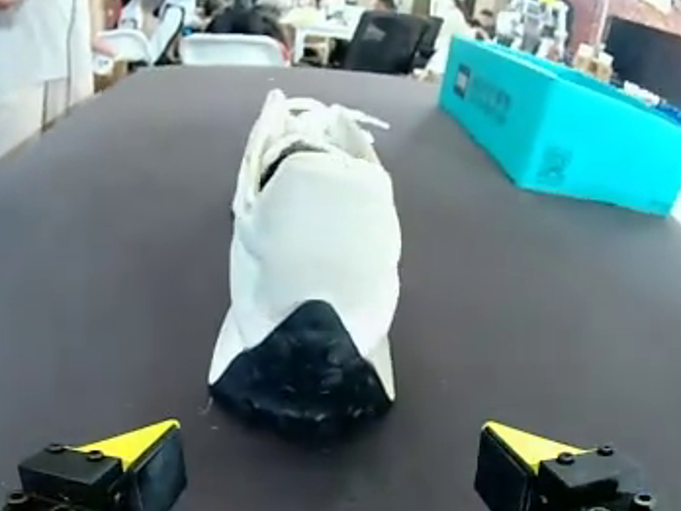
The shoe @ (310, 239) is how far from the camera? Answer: 13.9 centimeters from the camera.
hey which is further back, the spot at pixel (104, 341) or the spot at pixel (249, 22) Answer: My answer is the spot at pixel (249, 22).
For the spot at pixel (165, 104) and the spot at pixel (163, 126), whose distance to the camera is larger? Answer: The more distant is the spot at pixel (165, 104).
